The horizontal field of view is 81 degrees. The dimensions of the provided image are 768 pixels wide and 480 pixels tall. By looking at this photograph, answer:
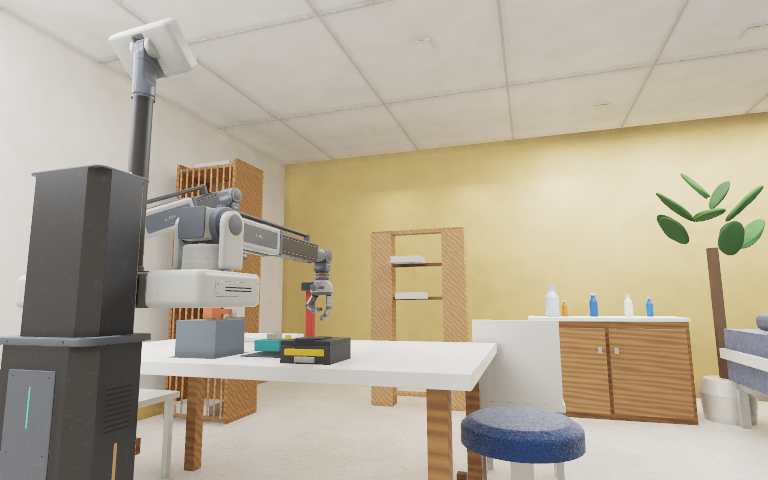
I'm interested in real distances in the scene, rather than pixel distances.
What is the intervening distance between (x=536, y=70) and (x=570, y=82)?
0.445m

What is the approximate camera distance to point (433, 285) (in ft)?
18.679

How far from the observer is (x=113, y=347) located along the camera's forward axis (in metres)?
0.991

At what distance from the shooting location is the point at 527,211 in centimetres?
546.0

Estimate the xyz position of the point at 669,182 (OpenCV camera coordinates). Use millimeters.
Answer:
(3165, -637, 5035)

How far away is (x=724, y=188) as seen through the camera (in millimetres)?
4181

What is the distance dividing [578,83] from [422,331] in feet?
10.669

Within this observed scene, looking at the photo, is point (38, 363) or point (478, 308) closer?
point (38, 363)

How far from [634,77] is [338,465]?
4017 mm

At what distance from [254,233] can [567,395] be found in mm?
3514

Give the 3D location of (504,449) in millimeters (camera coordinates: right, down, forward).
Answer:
(397, 690, 1497)

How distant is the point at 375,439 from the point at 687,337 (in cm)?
267.8

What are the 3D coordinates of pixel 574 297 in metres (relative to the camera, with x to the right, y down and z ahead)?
(2.173, 0.656, 5.181)

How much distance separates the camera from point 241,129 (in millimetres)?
5226

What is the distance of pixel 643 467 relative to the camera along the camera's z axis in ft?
8.987

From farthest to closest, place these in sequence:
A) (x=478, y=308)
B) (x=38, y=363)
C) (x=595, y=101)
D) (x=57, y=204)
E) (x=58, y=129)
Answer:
(x=478, y=308) → (x=595, y=101) → (x=58, y=129) → (x=57, y=204) → (x=38, y=363)

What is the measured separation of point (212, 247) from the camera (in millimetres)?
1196

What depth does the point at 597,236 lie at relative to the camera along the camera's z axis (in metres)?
5.189

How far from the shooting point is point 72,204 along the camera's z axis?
1.015 metres

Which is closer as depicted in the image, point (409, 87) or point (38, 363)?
point (38, 363)

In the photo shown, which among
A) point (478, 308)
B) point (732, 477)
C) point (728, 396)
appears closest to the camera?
point (732, 477)

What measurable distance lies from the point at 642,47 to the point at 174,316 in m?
4.526

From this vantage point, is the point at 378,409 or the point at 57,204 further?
the point at 378,409
